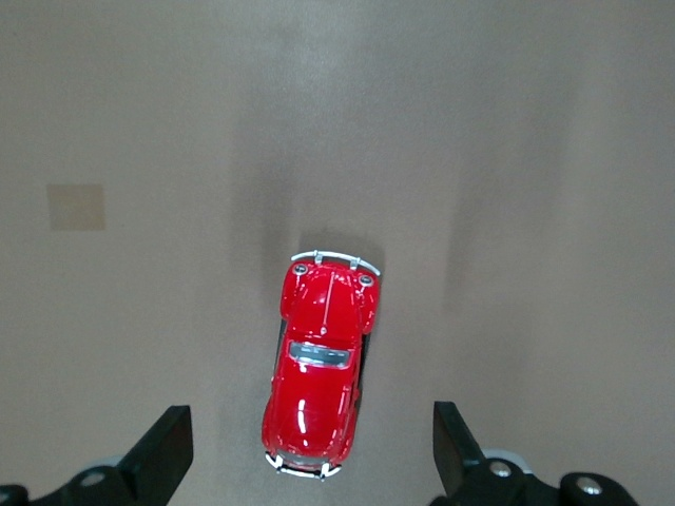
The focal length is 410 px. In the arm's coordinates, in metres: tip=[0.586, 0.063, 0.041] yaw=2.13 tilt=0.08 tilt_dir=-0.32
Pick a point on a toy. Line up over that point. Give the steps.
Toy: at (320, 364)
Going straight down, the gripper lands at: (318, 396)
Offset right in the image ≈ 0.001 m
Offset up in the image ≈ 0.015 m
Image right, in the arm's axes = (cos(yaw), sin(yaw)) = (cos(2.13), sin(2.13)) = (-0.531, 0.848)
Image up, in the arm's axes = (-sin(yaw), cos(yaw)) = (-0.848, -0.531)
Move = offset right × image right + offset up × image up = 0.001 × (-0.531, 0.848) + 0.015 × (-0.848, -0.531) = (-0.013, -0.007) m
Goal = tip + move = (0.586, 0.063) + (-0.013, -0.007) = (0.573, 0.056) m
Distance to move = √((-0.013)² + (-0.007)²) = 0.015 m
Lined up before the move (within 0.02 m)? 0.015 < 0.02, so yes
